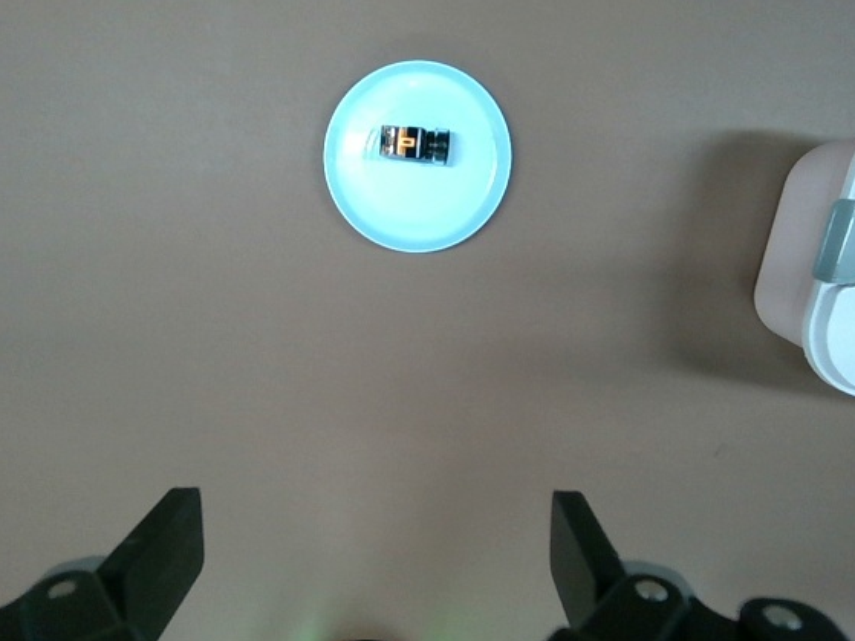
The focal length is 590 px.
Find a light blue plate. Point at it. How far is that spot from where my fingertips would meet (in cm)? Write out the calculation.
Where the fingertips would meet: at (377, 523), depth ≈ 16.4 cm
Light blue plate: at (407, 207), depth ≈ 60.3 cm
Ahead = object depth - fingertip depth = 60.3 - 16.4 = 43.9 cm
Right of the fingertips ≈ 0.3 cm
Down from the fingertips ≈ -15.5 cm
Straight-line distance = √(ahead² + right² + down²) = √(43.9² + 0.3² + (-15.5)²) = 46.6 cm
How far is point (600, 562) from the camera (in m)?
0.117
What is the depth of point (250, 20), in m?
0.582
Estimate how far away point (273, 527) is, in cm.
68.5
